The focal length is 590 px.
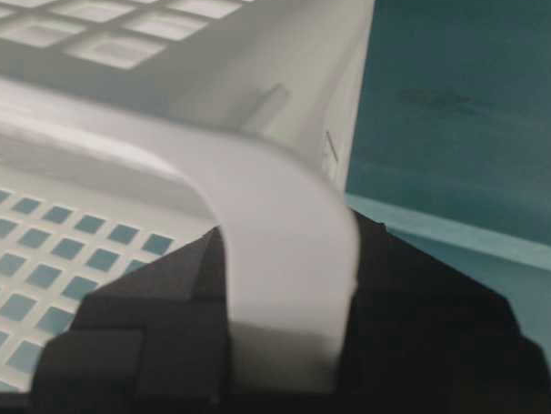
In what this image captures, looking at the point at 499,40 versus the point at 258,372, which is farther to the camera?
the point at 499,40

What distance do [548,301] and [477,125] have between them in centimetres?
9.4

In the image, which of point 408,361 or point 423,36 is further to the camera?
point 423,36

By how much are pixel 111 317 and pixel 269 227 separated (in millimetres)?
30

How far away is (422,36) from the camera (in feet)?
0.799

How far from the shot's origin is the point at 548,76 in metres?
0.234

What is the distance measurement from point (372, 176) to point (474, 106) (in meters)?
0.058

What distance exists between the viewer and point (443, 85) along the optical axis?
25.0 cm

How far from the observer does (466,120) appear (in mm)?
253

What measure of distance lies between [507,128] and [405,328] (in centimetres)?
18.2

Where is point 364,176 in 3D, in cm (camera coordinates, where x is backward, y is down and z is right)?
(-28.6, -1.4, 4.3)

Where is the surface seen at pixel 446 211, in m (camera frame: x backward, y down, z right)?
(-0.278, 0.002, 0.080)

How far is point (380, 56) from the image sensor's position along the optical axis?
25.4 cm

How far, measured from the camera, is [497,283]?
28.5 cm

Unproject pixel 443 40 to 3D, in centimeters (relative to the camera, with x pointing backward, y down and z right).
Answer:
(-24.1, -6.8, 6.8)

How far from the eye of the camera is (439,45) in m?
0.243

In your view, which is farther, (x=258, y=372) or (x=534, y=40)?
(x=534, y=40)

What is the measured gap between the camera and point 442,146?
10.35 inches

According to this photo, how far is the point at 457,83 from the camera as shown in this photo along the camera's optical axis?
0.247 m

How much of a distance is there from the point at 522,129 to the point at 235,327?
0.196 m

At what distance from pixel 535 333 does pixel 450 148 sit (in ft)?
0.343
